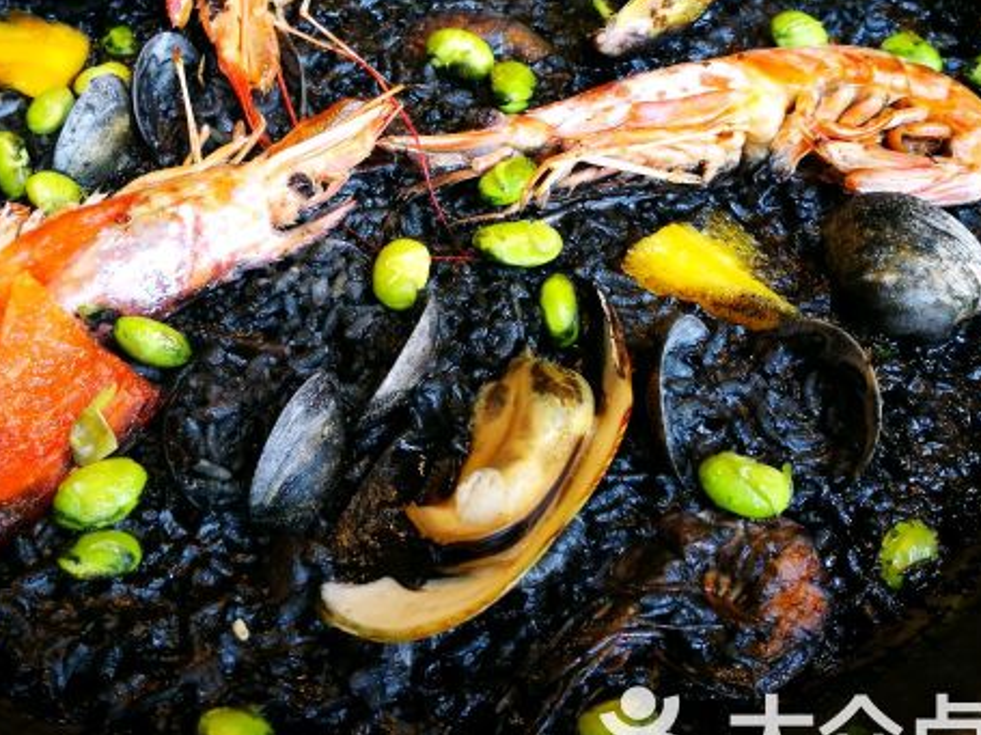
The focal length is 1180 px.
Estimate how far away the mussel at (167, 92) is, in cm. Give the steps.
Opposite edges: (141, 46), (186, 157)
True size ≈ 2.8 cm
Size in the image = √((186 − 141)² + (157 − 46)²) = 120 px
Depth = focal length × true size ÷ size in the image = 1180 × 2.8 ÷ 120 = 27.5 cm
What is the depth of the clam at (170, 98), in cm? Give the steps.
Opposite edges: (141, 46), (187, 157)
True size ≈ 2.8 cm
Size in the image = √((187 − 141)² + (157 − 46)²) = 120 px
Depth = focal length × true size ÷ size in the image = 1180 × 2.8 ÷ 120 = 27.5 cm
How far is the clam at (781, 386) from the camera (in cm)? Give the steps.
Opposite edges: (652, 397), (882, 397)
True size ≈ 4.0 cm
Size in the image = 882 − 652 = 230 px
Depth = focal length × true size ÷ size in the image = 1180 × 4.0 ÷ 230 = 20.5 cm
